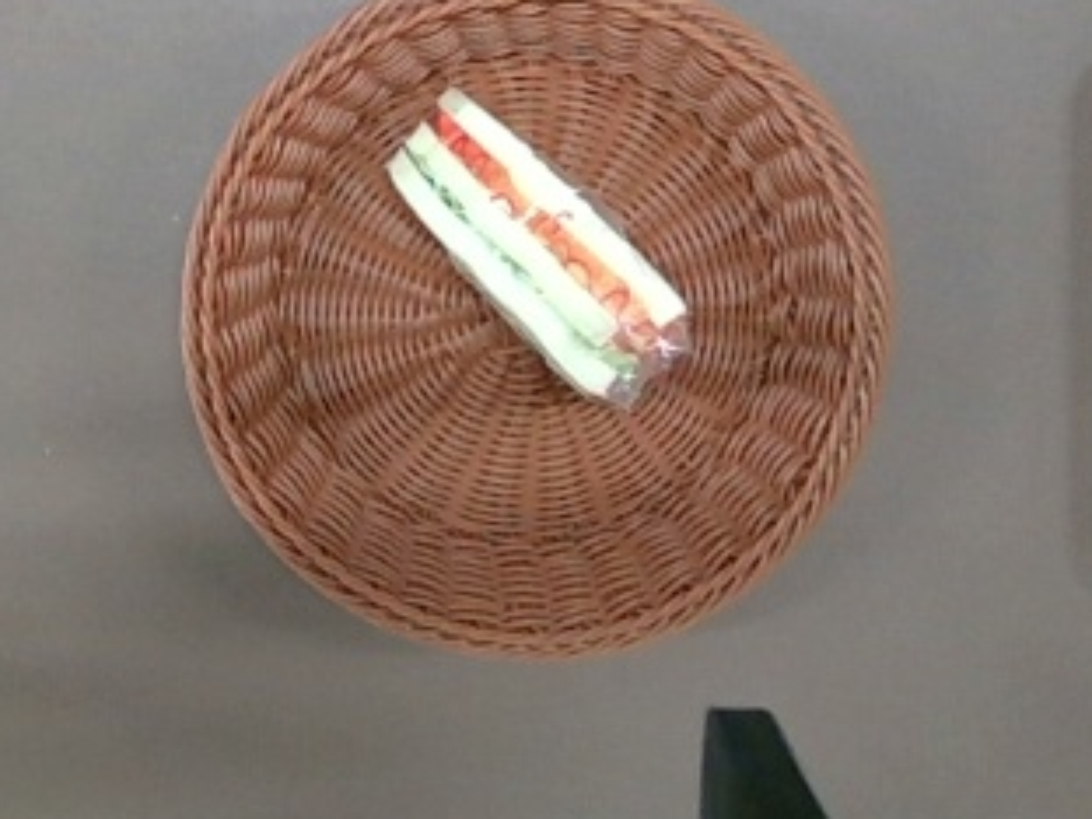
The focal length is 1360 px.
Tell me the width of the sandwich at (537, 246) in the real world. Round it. 5 cm.
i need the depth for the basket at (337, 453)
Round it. 61 cm.
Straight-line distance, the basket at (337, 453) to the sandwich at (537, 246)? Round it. 16 cm.
